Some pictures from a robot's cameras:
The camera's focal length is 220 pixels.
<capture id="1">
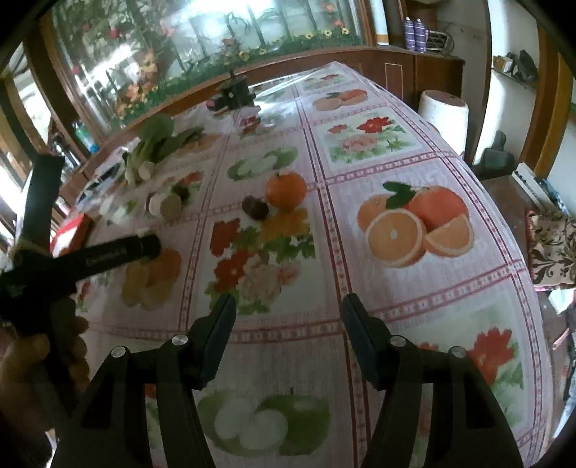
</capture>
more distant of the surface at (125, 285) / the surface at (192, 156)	surface at (192, 156)
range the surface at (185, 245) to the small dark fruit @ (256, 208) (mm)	80
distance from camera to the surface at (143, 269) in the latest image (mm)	193
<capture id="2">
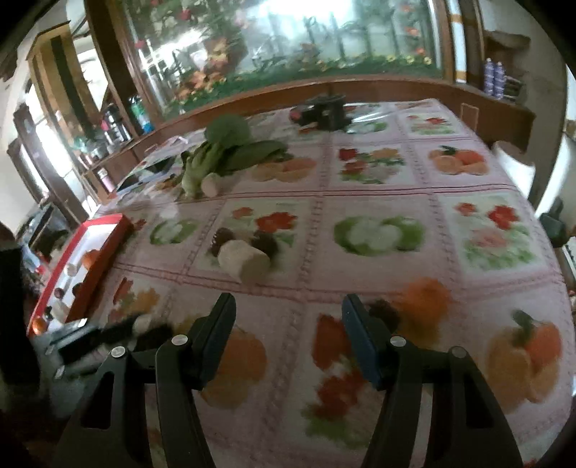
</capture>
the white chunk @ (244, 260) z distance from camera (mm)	163
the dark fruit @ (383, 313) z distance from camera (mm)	124
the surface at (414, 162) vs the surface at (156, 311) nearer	surface at (156, 311)
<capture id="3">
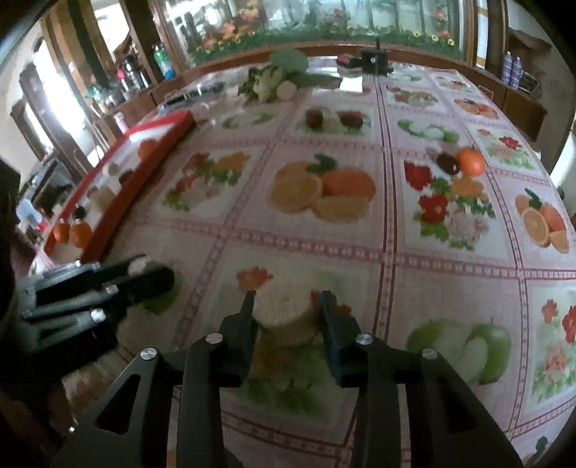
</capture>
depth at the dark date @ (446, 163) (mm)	155
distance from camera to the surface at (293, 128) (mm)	236
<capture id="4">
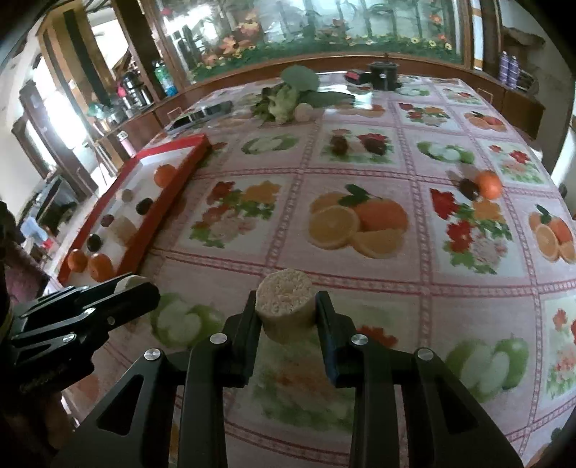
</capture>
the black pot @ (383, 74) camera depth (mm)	324
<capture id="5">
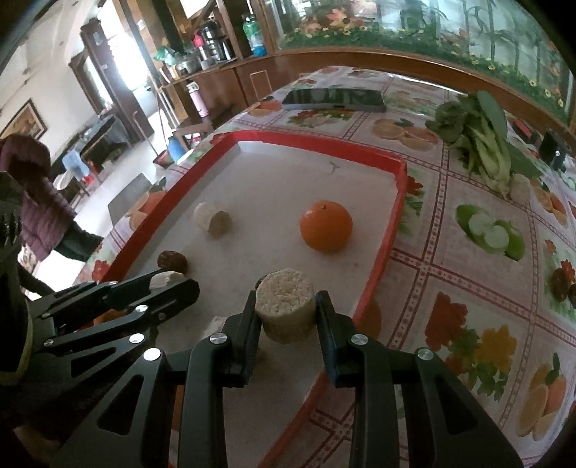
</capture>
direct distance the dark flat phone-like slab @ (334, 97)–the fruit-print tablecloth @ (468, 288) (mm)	323
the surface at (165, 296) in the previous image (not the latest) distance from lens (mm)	178
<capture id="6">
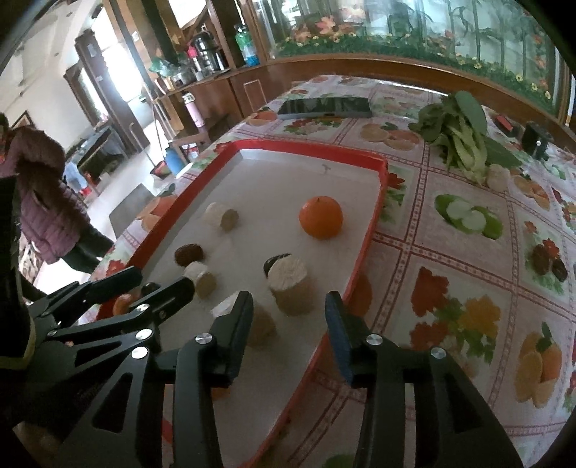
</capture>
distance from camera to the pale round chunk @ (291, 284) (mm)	132
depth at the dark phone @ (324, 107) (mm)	329
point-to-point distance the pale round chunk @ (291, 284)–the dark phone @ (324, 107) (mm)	329
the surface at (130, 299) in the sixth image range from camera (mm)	163
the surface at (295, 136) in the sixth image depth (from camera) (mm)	302
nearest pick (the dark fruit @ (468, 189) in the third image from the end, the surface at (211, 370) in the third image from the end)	surface at (211, 370) in the third image from the end
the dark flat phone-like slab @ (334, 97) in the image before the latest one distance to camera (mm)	295
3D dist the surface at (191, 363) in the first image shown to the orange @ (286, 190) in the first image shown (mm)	139
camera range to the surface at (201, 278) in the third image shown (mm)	149
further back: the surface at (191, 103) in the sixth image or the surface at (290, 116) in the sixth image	surface at (191, 103) in the sixth image
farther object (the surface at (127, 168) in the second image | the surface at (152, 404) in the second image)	surface at (127, 168) in the second image
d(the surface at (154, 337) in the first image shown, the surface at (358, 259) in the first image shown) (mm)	170
